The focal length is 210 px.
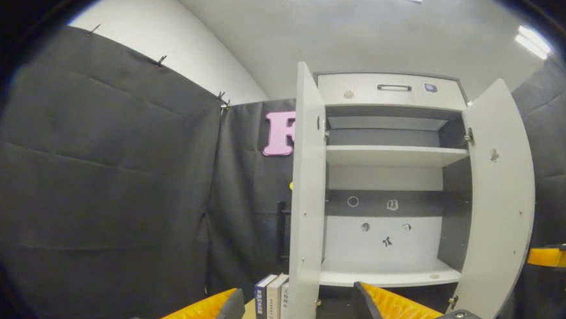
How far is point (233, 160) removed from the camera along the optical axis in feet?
3.654

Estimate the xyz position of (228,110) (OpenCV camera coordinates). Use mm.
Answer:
(-354, -369, 1274)

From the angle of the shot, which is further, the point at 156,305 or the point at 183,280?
the point at 183,280

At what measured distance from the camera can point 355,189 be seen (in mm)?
673

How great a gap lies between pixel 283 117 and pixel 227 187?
0.525m

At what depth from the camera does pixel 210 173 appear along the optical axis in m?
1.141

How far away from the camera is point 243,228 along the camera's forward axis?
96.8 cm

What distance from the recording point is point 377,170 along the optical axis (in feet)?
2.173

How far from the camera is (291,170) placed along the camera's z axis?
99.7cm

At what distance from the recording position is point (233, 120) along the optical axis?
48.38 inches

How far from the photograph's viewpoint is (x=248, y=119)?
1.196 m

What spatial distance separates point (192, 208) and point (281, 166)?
55.8cm

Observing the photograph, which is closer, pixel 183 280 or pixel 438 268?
pixel 438 268

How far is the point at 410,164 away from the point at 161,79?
137.3 cm

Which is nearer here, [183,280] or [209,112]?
[183,280]

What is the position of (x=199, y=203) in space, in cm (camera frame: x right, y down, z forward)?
(-47.1, 26.1, 105.7)

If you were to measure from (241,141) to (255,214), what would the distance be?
47.4cm

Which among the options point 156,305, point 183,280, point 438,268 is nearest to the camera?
point 438,268

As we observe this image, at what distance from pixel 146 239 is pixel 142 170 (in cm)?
38.7

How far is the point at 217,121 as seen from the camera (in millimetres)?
1270

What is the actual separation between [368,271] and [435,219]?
0.311 meters

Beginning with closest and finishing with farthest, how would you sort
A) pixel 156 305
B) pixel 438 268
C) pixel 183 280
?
pixel 438 268, pixel 156 305, pixel 183 280

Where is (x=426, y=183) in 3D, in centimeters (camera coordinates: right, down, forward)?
(49.5, 7.8, 58.7)
